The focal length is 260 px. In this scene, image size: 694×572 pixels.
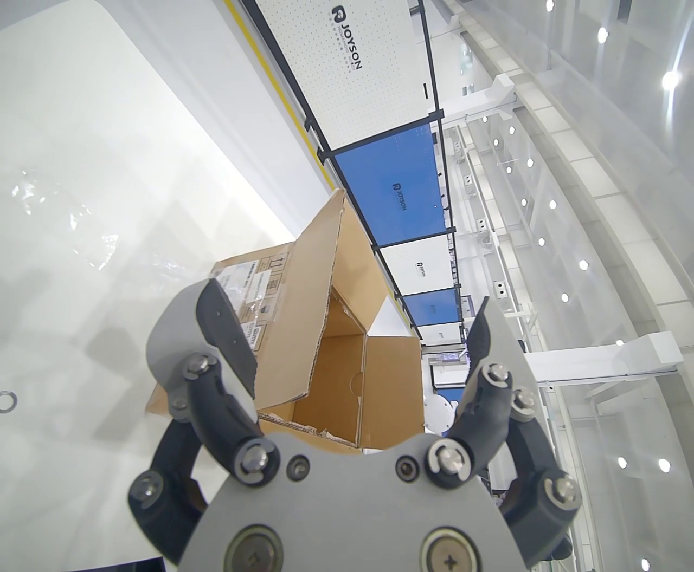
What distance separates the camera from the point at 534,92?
5.540 metres

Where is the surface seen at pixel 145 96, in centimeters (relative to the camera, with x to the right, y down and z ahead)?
(-30.4, -27.3, 34.9)

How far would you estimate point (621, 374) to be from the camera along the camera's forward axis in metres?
4.427

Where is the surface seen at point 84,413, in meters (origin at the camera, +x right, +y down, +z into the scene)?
(-0.275, 0.130, 0.243)

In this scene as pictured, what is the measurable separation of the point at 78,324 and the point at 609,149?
22.984 feet

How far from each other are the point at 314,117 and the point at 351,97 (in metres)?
0.356

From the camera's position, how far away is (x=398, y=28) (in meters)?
1.684

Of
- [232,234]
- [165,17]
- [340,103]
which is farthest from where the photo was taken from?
[340,103]

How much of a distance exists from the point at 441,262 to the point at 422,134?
6.392ft

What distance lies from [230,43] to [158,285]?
1.930 m

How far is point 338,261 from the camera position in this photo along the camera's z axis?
18.31 inches

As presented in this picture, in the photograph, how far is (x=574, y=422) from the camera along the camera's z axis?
5.419m

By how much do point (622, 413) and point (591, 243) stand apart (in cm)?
339.8

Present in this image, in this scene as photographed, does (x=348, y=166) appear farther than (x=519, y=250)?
No

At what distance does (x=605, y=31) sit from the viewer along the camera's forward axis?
11.928ft

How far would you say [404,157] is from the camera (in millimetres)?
2494

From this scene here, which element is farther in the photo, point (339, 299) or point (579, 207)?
point (579, 207)

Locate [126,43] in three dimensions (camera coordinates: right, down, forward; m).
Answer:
(-0.322, -0.341, 0.324)

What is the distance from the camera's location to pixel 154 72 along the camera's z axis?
363 mm

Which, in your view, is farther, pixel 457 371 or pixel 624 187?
pixel 457 371

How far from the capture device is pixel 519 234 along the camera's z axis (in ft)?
21.470

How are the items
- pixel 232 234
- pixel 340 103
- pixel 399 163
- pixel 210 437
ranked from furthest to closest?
pixel 399 163, pixel 340 103, pixel 232 234, pixel 210 437

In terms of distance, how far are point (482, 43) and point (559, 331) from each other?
289.65 inches
